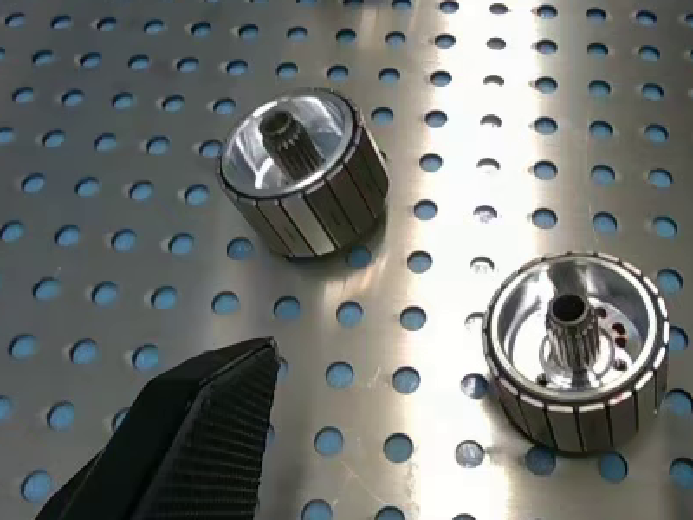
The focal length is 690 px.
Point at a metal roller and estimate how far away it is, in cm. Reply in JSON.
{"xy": [302, 170], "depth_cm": 15.3}
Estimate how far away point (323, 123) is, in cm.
16.0
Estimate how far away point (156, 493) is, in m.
0.066
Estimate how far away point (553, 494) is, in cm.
13.8
